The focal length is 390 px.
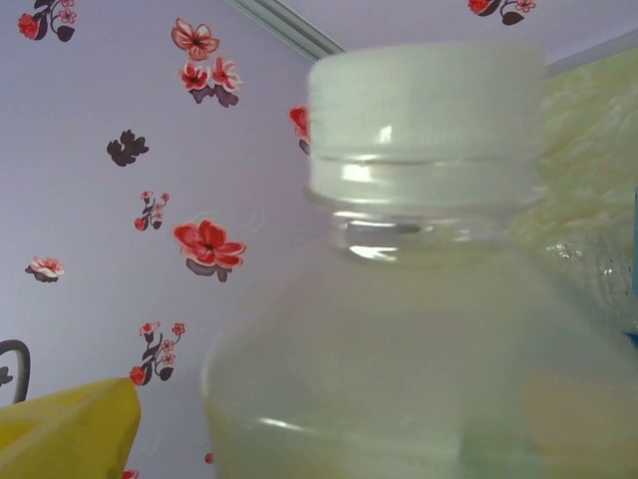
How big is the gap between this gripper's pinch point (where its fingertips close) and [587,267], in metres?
0.237

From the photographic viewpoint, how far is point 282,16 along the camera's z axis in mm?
624

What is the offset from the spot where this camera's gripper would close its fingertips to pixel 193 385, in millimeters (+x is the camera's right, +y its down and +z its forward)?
(-213, 204, 546)

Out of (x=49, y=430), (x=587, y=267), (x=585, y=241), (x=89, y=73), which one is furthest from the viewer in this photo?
(x=89, y=73)

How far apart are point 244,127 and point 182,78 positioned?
0.386 feet

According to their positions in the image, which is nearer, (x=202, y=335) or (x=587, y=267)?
(x=587, y=267)

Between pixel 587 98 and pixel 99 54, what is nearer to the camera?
pixel 587 98

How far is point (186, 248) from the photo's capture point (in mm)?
622

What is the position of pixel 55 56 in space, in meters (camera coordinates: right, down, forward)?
(-0.375, -0.259, 0.540)

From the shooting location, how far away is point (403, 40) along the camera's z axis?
1.853 ft

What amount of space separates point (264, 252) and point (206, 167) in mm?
170

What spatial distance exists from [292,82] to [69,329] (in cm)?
52.5

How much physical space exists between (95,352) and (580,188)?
662mm

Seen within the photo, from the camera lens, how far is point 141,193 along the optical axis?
59.3 centimetres

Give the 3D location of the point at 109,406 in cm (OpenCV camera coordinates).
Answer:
(-4.6, 3.6, 8.3)

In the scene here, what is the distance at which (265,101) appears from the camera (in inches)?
25.50

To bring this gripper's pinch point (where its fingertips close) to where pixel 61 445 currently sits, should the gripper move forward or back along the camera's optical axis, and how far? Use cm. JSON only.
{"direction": "back", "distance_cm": 2.4}

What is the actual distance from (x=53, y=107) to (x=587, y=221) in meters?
0.667

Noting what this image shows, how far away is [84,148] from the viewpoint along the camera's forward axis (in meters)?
0.562

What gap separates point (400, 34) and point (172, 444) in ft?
2.398

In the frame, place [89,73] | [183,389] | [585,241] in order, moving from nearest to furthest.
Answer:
[585,241]
[89,73]
[183,389]

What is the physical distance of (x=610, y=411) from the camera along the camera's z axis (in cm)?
7.0

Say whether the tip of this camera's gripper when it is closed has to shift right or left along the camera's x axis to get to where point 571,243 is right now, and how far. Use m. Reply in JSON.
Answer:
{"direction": "right", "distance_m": 0.173}

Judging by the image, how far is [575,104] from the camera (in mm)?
395

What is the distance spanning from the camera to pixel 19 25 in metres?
0.524

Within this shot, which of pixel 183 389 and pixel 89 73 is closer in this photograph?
pixel 89 73

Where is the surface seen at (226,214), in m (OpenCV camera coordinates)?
(-0.157, -0.043, 0.640)
